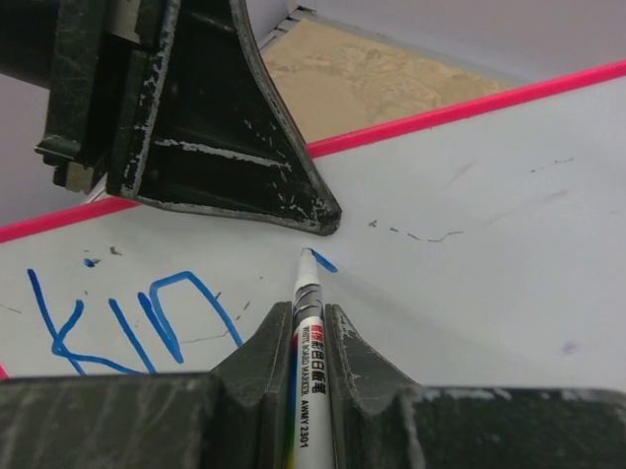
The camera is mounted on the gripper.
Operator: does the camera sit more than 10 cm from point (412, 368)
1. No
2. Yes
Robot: 2
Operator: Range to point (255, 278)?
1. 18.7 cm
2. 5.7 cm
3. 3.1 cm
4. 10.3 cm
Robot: 1
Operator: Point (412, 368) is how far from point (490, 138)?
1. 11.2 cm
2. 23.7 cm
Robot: 1
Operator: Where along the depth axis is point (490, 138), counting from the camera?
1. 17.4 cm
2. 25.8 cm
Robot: 1
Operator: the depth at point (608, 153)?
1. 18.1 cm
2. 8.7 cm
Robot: 1
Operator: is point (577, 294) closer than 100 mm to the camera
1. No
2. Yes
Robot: 1
